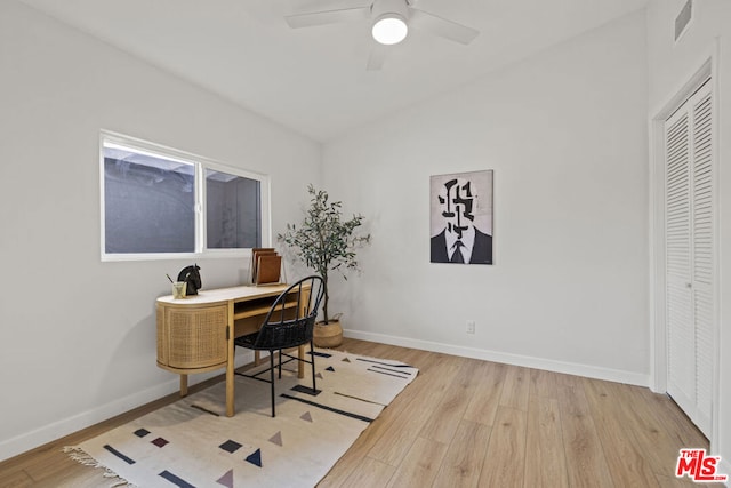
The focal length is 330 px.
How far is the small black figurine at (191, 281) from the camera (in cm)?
240.8
